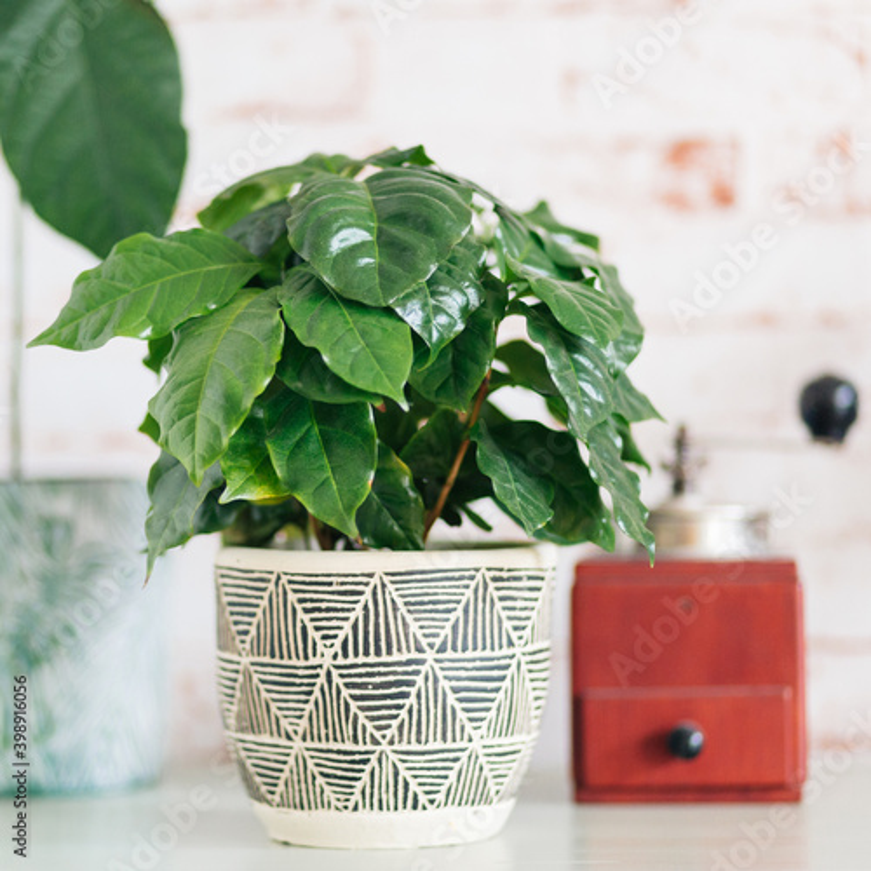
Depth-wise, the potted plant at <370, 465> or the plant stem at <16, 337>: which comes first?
potted plant
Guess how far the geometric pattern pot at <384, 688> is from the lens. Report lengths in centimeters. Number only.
69.3
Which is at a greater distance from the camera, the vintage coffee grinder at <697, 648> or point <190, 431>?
vintage coffee grinder at <697, 648>
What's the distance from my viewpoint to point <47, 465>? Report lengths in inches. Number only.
38.0
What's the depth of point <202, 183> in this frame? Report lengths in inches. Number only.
38.0
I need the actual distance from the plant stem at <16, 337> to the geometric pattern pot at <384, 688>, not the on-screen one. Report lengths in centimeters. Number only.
34.1
